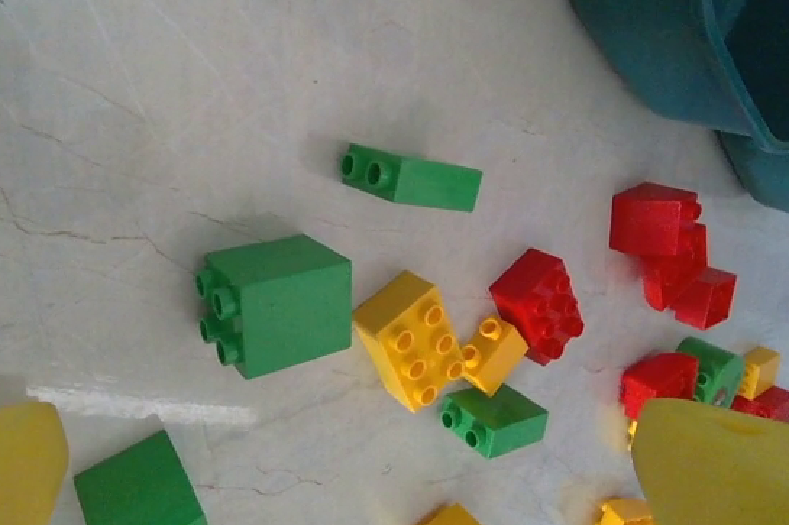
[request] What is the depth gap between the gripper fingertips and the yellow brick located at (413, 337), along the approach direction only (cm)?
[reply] 11.1 cm.
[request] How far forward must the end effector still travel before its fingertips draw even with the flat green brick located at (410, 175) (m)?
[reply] 0.105 m.
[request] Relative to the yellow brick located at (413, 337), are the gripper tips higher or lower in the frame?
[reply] Lower.
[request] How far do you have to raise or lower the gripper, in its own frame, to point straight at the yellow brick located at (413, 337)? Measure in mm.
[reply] 68 mm down.
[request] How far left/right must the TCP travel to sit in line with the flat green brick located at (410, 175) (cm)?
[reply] 2.1 cm to the right.
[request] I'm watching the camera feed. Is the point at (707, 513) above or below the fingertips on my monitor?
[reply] Below.
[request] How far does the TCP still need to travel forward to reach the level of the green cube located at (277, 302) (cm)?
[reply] 7.4 cm.
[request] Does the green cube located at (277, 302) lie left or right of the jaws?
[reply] Left.
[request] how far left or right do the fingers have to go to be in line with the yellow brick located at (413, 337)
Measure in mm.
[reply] 27 mm to the right.
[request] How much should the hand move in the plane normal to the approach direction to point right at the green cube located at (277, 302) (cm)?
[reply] 2.1 cm to the left and 2.6 cm down.
